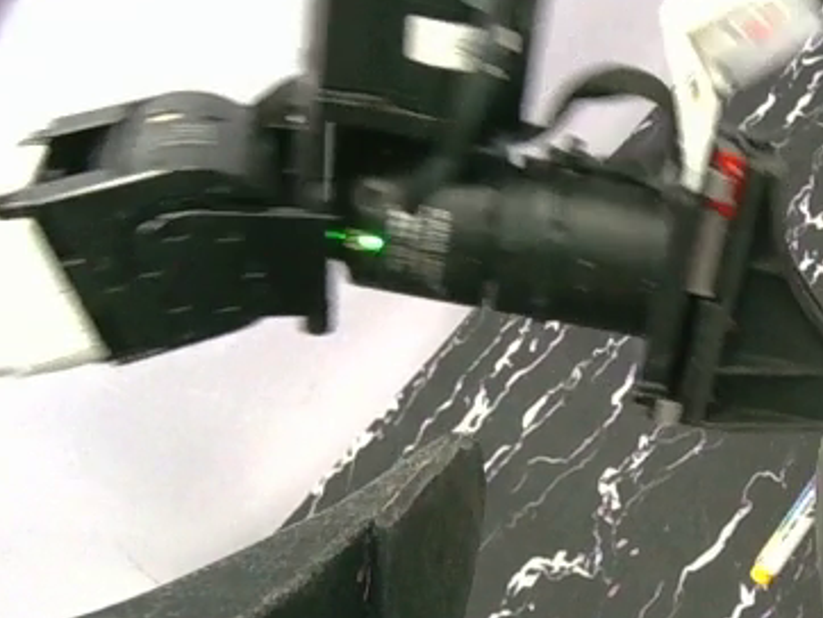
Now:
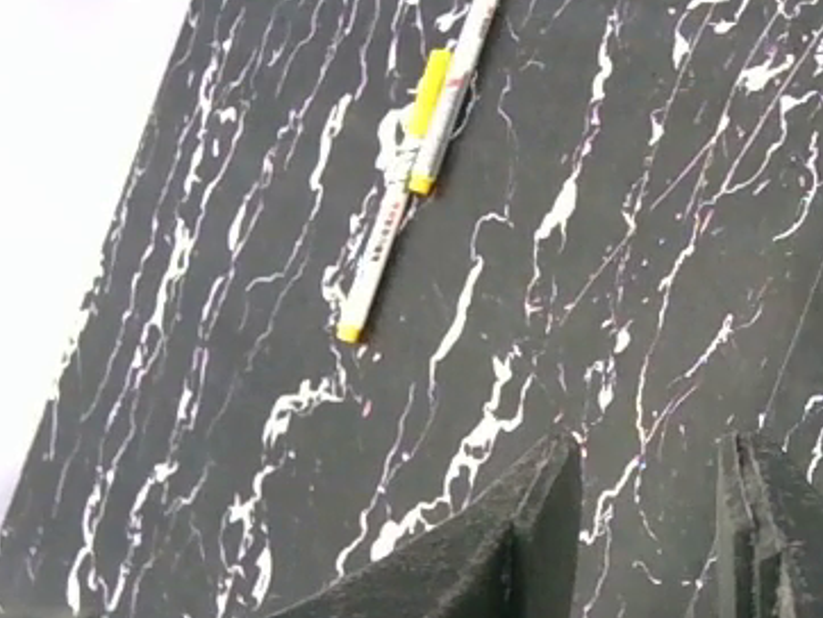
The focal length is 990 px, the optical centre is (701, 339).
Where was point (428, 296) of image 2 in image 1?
[695, 518]
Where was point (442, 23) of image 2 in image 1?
hidden
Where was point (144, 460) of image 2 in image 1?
hidden
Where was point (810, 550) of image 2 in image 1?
on the gripper
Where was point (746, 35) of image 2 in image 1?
out of view
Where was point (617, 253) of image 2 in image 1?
out of view
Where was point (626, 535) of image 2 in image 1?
out of view
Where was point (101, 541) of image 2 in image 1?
out of view
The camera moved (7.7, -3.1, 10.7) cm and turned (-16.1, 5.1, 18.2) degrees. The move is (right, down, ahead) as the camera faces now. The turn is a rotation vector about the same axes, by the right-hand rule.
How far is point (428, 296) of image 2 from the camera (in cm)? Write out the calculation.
In image 1: (695, 518)
Lens distortion: small
Corrected for the turn = (695, 518) rotated by (16.1, -5.1, -18.2) degrees = (620, 249)
Disparity in x = 620 - 428 = 192 px
Pixels from centre = 620 - 701 = -81 px
Depth = (focal length × move right - pixels from centre × move ahead) / disparity = (990 × 7.7 - (-81) × 10.7) / 192 = (7623 - (-866.7)) / 192 = 8489.7 / 192 = 44.2 cm
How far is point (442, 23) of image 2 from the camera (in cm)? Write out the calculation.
In image 1: hidden, so can't triangulate
Depth ≈ 47.3 cm
